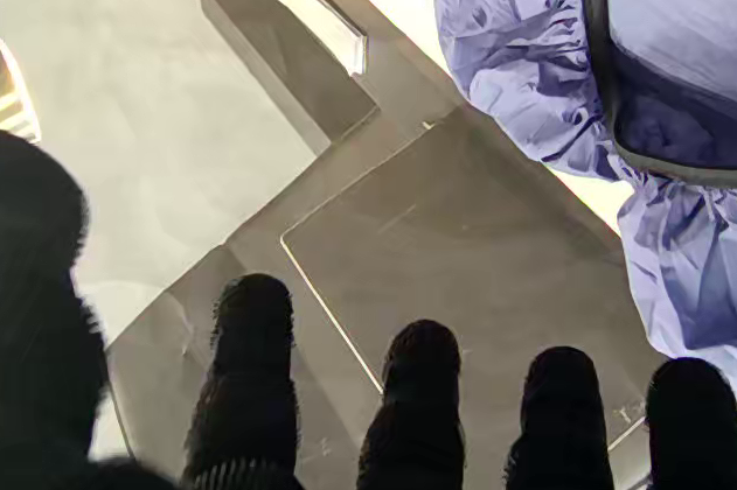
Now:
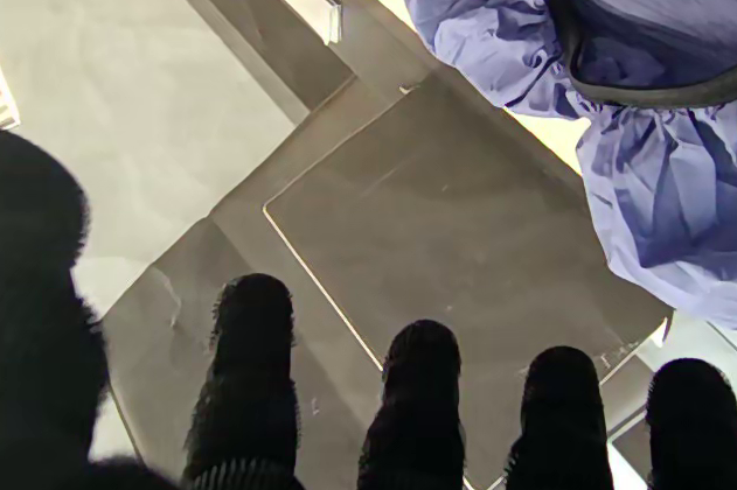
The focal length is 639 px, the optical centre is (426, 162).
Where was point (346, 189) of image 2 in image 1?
[365, 223]
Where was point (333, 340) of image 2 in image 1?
[345, 379]
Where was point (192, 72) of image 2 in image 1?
[214, 97]
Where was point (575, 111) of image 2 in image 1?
[616, 174]
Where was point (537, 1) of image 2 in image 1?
[580, 57]
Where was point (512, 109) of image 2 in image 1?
[549, 164]
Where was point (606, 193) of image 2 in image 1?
[649, 265]
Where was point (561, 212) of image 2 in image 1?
[586, 259]
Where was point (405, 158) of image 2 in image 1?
[426, 194]
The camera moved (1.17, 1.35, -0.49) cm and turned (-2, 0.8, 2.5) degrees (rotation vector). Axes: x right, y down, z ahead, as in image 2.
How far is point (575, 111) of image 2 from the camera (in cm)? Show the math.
In image 1: (616, 174)
Lens distortion: small
Corrected for the turn = (616, 174) rotated by (2, -0.8, -2.5) degrees = (606, 144)
Disparity in y = 144 − 111 = 33 px
Pixels from centre = 144 − 162 = -18 px
Depth = (focal length × move down − pixels from centre × move ahead) ÷ disparity = (639 × 1.35 − (-18) × (-0.49)) ÷ 33 = (862.65 − 8.82) ÷ 33 = 853.83 ÷ 33 = 25.9 cm
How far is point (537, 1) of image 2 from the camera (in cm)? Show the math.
In image 1: (580, 57)
Lens distortion: small
Corrected for the turn = (580, 57) rotated by (2, -0.8, -2.5) degrees = (566, 28)
Disparity in x = 566 − 537 = 29 px
Pixels from centre = 566 − 426 = 140 px
Depth = (focal length × move right − pixels from centre × move ahead) ÷ disparity = (639 × 1.17 − 140 × (-0.49)) ÷ 29 = (747.63 − (-68.6)) ÷ 29 = 816.23 ÷ 29 = 28.1 cm
